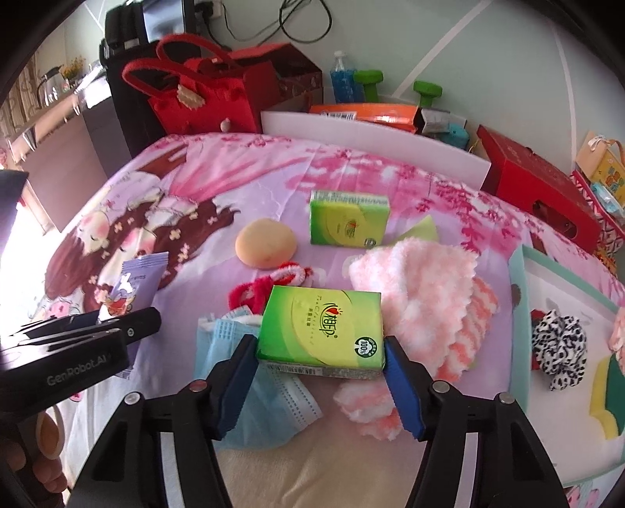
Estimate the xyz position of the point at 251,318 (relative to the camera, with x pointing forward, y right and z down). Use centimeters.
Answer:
(14.5, -4.1, 2.7)

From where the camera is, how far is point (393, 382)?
9.4 cm

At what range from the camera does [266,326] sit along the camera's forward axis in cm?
11.9

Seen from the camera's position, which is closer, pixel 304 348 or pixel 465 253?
pixel 304 348

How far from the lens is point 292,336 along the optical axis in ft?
0.379

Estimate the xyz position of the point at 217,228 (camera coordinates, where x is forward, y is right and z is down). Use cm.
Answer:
(22.3, -9.9, -4.8)

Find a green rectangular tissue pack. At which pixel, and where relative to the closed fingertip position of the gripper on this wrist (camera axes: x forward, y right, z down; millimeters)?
(321, 327), offset (-11, 1, -11)

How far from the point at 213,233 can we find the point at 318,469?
21.6cm

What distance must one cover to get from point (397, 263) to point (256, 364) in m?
0.103

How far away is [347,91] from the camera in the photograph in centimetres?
47.8

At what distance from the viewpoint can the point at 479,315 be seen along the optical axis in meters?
0.154

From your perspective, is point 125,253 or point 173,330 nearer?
point 173,330

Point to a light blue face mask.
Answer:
(253, 391)

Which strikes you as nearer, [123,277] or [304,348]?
[304,348]

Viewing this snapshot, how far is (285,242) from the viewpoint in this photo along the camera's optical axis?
19.5 centimetres

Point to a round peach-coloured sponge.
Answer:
(266, 242)

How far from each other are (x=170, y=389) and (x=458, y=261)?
0.233 m

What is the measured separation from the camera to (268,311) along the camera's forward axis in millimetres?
126

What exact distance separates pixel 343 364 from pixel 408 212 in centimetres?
19.5

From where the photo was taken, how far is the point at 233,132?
1.335 feet
